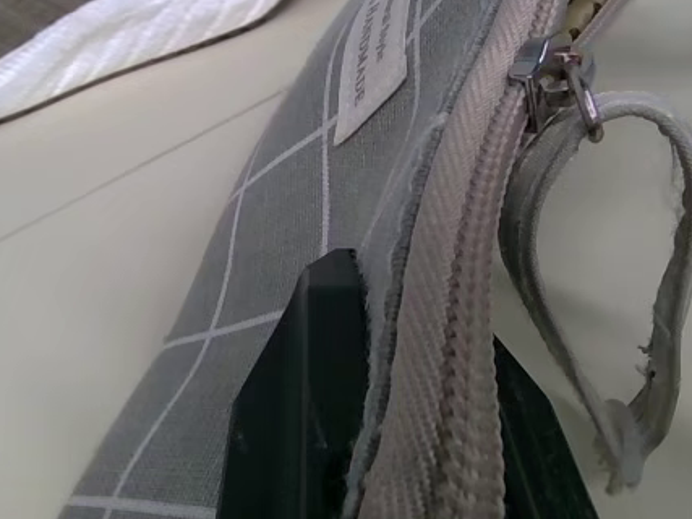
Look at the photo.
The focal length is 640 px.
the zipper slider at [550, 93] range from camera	76 mm
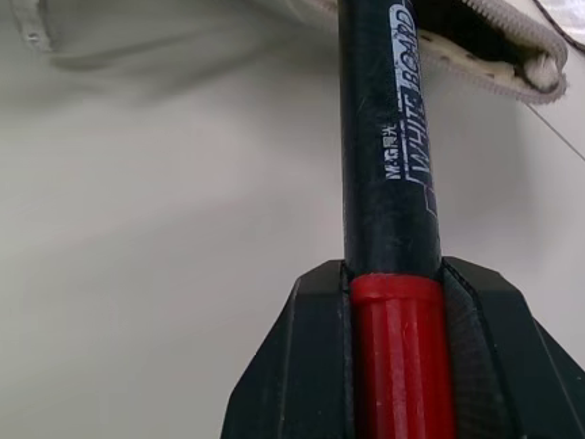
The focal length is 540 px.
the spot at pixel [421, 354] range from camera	74 mm
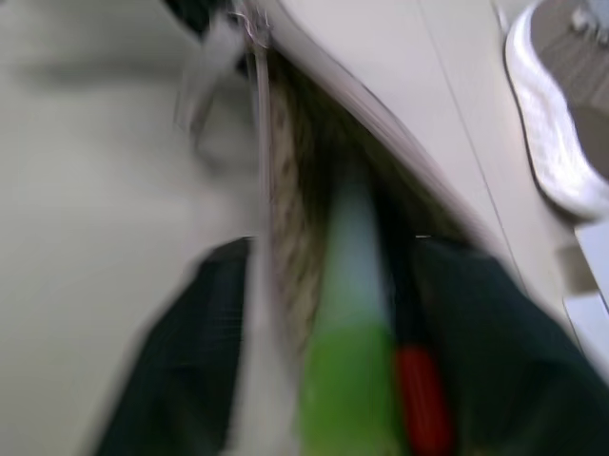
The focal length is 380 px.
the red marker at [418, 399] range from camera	82 mm
